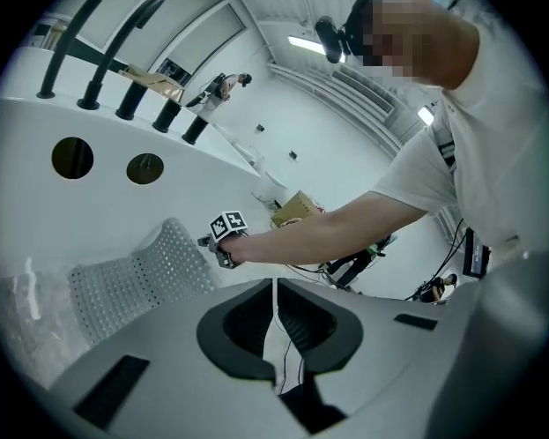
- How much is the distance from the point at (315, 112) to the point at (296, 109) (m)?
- Roughly 0.44 metres in a straight line.
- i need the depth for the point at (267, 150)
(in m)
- It's about 2.76 metres away.
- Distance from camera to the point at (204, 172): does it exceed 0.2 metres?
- yes
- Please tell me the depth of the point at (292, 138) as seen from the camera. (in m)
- Roughly 2.56 metres from the viewpoint.
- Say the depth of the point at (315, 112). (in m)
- Roughly 2.31 metres from the viewpoint.
